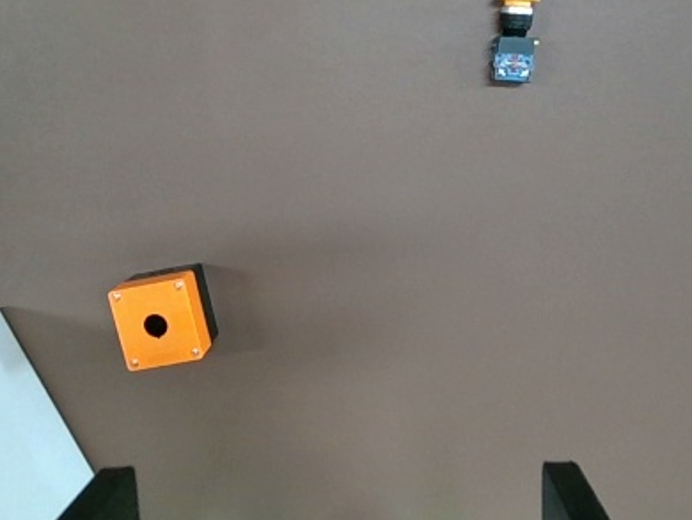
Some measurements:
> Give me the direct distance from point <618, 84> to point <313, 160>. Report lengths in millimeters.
296 millimetres
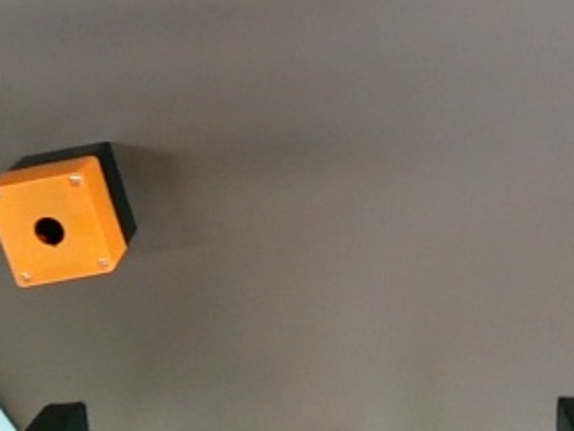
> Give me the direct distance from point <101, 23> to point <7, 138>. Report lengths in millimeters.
118 millimetres
